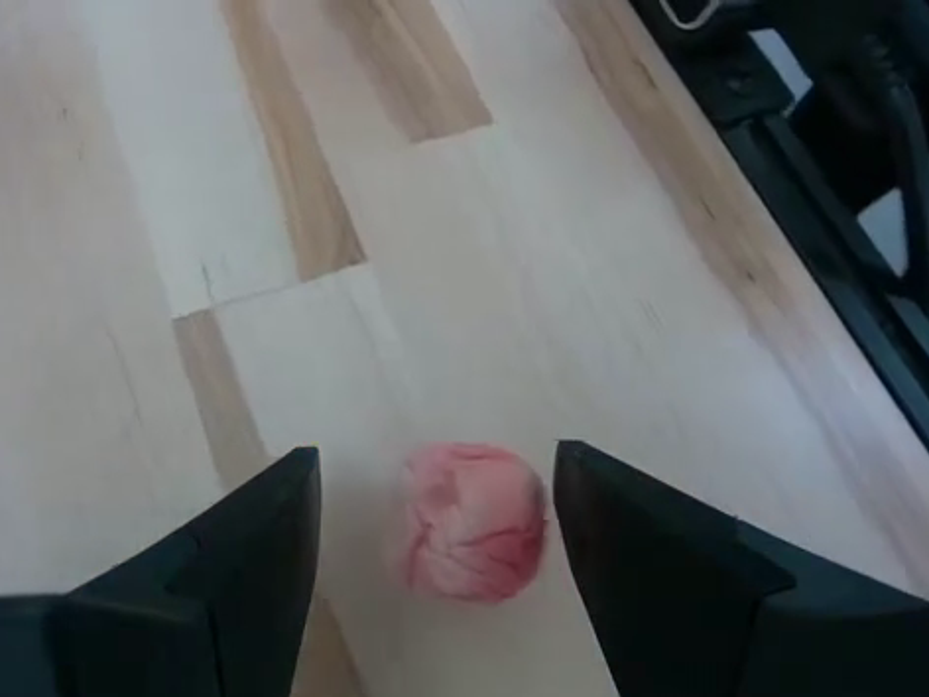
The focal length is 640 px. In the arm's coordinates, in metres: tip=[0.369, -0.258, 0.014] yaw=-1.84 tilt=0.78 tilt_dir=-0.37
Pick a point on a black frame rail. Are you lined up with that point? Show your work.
Black frame rail: pixel (843, 237)
Spot straight below the gripper: (435, 472)
Error right in the picture ≈ 0.104 m
Error up in the picture ≈ 0.061 m
Picture right, in the arm's axes = (cos(yaw), sin(yaw)) = (cos(-1.84), sin(-1.84)) = (-0.266, -0.964)
Picture up, in the arm's axes = (-sin(yaw), cos(yaw)) = (0.964, -0.266)
Move = error right · picture right + error up · picture up = 0.104 · (-0.266, -0.964) + 0.061 · (0.964, -0.266) = (0.031, -0.116) m
Goal = tip + move = (0.369, -0.258) + (0.031, -0.116) = (0.400, -0.374) m
Distance to move = √(0.031² + (-0.116)²) = 0.120 m
Lined up (within 0.02 m)? 0.120 ≥ 0.02, so no
